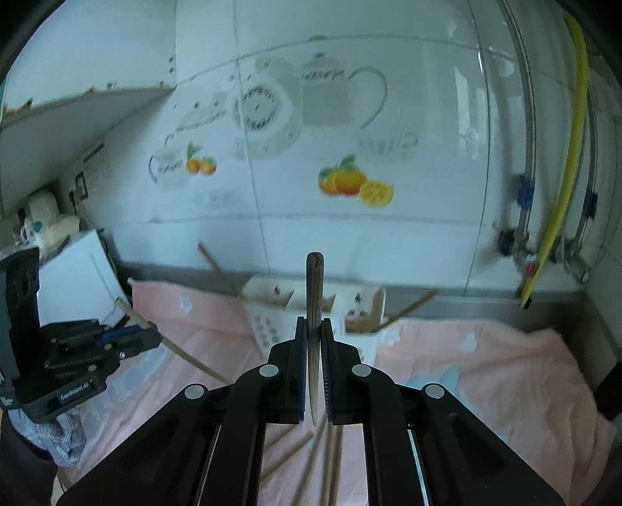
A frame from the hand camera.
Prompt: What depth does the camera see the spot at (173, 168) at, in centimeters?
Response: ~35.2 centimeters

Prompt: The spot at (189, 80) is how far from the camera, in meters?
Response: ~0.260 meters

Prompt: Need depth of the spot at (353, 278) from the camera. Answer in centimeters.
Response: ~37.5 centimeters

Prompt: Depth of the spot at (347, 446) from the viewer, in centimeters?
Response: ~24.9 centimeters

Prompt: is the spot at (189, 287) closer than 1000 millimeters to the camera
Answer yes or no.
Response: yes

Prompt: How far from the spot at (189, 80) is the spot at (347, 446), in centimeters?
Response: ~58.7 centimeters

